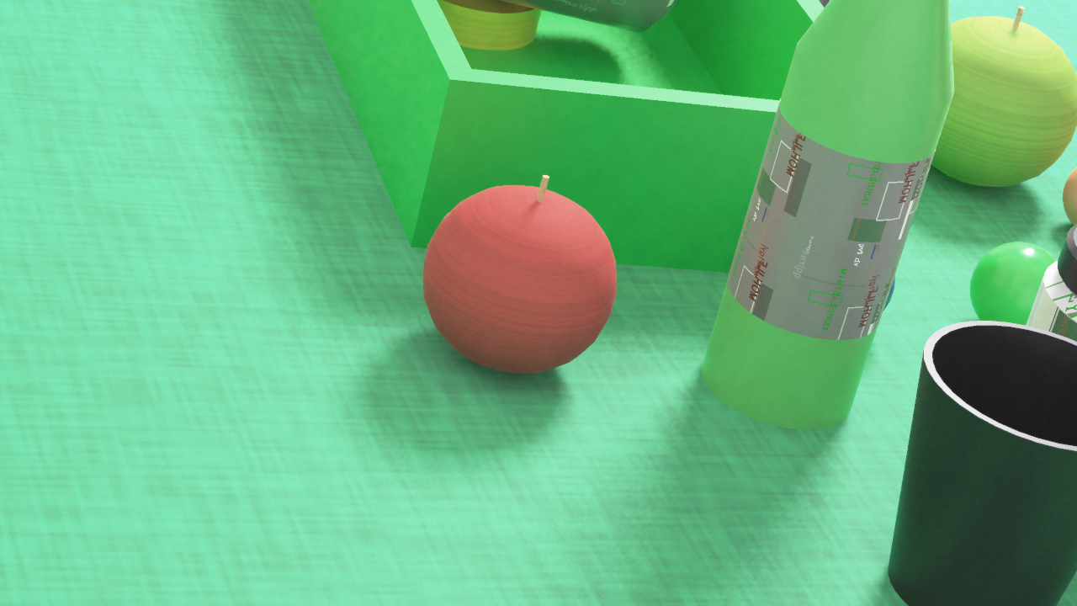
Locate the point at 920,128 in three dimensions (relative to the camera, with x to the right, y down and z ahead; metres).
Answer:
(0.137, -0.063, 1.022)

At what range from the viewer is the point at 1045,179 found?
1.341m

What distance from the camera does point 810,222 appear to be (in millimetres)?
1037

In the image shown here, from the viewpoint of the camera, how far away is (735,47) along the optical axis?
1.323 metres

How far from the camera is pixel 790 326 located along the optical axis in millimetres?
1056

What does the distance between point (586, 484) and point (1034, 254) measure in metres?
0.260

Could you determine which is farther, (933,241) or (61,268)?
(933,241)

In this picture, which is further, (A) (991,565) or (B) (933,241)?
(B) (933,241)

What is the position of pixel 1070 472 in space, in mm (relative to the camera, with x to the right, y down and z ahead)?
(175, 56, 933)

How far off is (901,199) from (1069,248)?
0.064 metres

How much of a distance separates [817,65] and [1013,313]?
7.65 inches

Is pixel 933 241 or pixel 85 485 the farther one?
pixel 933 241

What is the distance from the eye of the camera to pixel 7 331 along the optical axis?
1.010m

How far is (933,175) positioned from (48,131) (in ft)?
1.363

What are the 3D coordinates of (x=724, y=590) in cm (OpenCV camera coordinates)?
(6.3, 9.8, 96.8)

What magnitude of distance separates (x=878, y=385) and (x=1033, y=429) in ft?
0.402

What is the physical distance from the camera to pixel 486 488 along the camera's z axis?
3.249ft

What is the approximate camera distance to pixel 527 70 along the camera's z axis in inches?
51.47

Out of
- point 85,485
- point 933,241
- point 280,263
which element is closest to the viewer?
point 85,485

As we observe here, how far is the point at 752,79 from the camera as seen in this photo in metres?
1.301

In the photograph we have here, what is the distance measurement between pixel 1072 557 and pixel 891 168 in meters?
0.158

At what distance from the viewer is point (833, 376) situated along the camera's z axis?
1.069 m

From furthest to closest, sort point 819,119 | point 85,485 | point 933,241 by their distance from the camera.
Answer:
point 933,241
point 819,119
point 85,485
